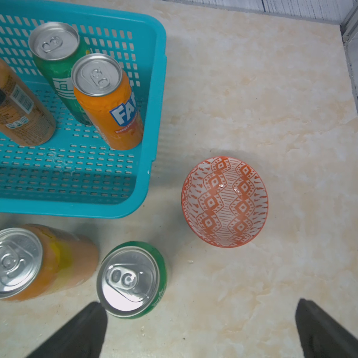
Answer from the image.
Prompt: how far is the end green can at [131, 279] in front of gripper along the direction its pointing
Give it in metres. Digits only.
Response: 0.062

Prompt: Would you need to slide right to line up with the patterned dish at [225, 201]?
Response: yes

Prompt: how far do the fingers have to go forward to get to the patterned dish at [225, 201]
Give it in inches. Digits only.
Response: 8.1

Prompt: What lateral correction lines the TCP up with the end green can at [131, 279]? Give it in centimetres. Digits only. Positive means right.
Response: -6.3

